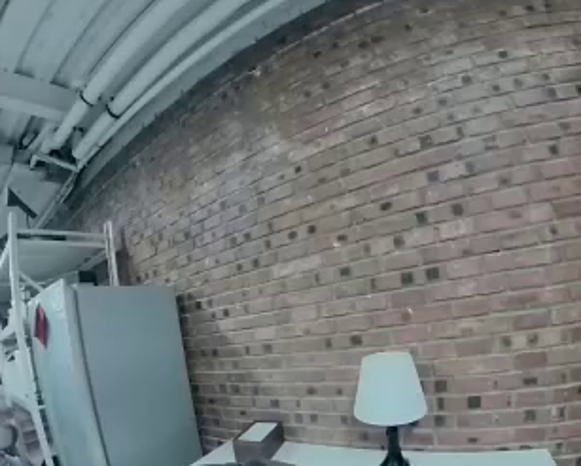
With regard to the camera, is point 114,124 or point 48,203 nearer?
point 114,124

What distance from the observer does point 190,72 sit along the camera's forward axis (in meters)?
1.490

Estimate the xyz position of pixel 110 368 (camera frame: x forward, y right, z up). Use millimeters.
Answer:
(843, -671, -476)

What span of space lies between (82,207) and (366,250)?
7.233ft

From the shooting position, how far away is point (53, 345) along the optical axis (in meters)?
0.804

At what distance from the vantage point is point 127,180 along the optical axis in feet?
5.580

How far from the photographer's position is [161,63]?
4.108 ft

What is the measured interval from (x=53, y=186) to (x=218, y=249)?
170.9 cm

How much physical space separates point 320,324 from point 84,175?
89.29 inches

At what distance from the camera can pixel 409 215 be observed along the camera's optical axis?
3.041 feet

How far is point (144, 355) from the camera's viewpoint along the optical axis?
0.996 metres

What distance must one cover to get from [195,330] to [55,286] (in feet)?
2.183

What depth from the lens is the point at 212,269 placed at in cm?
126.2

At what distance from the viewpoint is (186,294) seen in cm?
132.0

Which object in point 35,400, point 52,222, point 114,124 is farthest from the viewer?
point 52,222

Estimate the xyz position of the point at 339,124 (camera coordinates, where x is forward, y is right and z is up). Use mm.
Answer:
(1088, 183, 404)

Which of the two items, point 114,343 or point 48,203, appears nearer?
point 114,343

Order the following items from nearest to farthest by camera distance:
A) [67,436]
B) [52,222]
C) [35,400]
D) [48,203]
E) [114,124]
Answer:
[67,436] → [35,400] → [114,124] → [48,203] → [52,222]

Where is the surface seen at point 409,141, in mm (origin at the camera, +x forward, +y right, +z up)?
(963, 394, 314)

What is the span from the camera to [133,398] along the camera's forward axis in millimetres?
870

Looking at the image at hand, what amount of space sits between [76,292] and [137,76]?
3.597 ft

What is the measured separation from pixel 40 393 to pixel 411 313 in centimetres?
166.5

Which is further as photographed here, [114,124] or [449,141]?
[114,124]
